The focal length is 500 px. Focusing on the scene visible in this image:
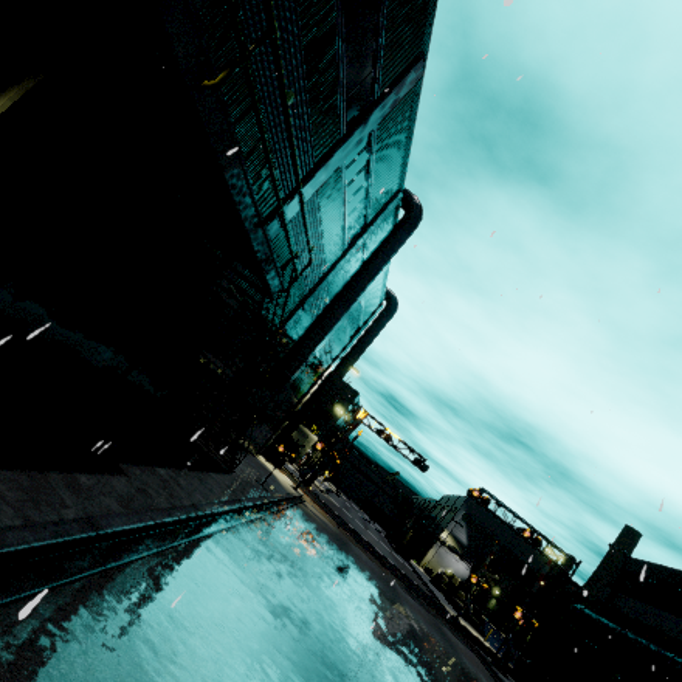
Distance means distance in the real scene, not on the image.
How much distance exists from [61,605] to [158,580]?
2458 mm

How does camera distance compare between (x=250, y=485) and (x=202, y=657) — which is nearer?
(x=202, y=657)

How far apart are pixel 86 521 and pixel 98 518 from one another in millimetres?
389

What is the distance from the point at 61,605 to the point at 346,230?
1823 centimetres

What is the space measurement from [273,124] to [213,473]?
11.5m

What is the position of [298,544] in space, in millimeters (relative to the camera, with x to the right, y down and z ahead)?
(-1725, 7793, 19397)

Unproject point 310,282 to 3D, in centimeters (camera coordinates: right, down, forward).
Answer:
(-143, -268, 2204)

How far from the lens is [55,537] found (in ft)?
18.8

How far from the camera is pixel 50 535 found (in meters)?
5.67

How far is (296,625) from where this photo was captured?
10.8 m

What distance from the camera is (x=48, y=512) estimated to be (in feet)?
20.2

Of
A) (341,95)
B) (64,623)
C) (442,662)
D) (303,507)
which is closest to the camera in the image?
(64,623)

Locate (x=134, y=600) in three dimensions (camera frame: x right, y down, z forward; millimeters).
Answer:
(-2764, 3414, 6537)

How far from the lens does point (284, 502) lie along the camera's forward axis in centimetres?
2659

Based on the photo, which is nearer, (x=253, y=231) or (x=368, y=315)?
(x=253, y=231)

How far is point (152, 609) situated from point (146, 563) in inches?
47.0

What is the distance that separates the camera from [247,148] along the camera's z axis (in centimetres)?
1164

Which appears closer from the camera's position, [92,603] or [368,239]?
[92,603]

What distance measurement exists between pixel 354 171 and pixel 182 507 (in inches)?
520

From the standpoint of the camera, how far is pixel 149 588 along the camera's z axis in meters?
7.16

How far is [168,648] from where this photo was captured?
20.3 feet

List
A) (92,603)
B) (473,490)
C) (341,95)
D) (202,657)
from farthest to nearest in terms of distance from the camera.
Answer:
(473,490) → (341,95) → (202,657) → (92,603)

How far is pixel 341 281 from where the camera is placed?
26105 mm
